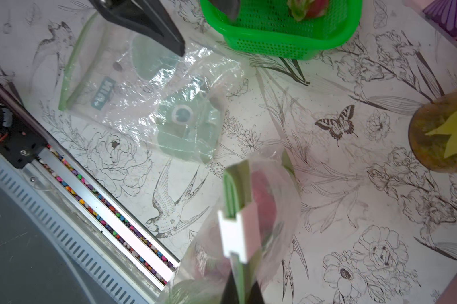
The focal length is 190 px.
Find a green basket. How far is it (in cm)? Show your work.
Position in the image: (283, 39)
Endpoints: (215, 29), (355, 29)
Apparent size = 355 − 215 = 140 px
Physical size ≈ 22.8 cm
Distance from the camera = focal length × physical size / apparent size = 190 × 22.8 / 140 = 30.9 cm
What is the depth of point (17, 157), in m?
0.377
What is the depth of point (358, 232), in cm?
38.9
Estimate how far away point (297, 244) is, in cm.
38.5
